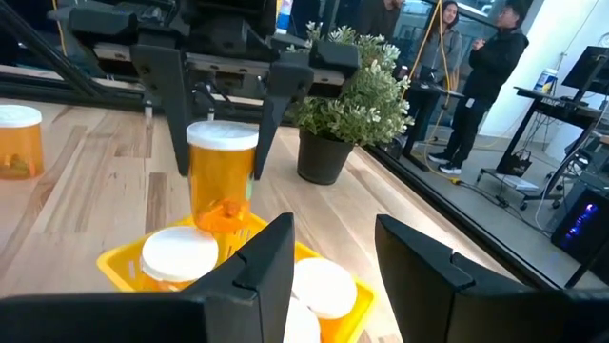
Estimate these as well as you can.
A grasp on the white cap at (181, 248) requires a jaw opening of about 4.3 cm.
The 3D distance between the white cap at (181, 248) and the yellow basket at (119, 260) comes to 4.0 cm.
